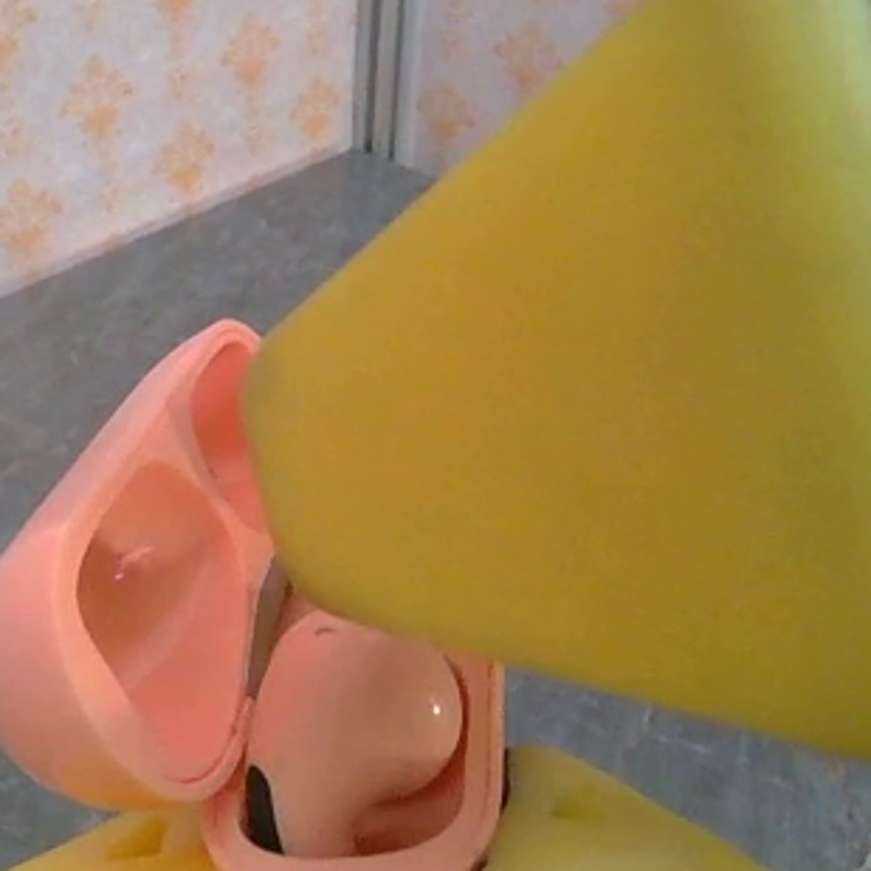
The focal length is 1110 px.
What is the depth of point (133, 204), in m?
0.780
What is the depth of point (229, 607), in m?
0.086
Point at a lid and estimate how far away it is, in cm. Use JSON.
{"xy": [71, 686], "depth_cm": 6.4}
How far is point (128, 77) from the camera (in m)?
0.731
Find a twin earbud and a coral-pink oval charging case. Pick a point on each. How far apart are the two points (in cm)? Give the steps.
Twin earbud: pixel (359, 706), depth ≈ 8.6 cm
Coral-pink oval charging case: pixel (114, 615), depth ≈ 7.6 cm
Gap across the image ≈ 1.9 cm
Depth gap = 8.6 − 7.6 = 1.0 cm
Distance = √(gap across the image² + depth gap²) = √(1.9² + 1.0²) = 2.1 cm
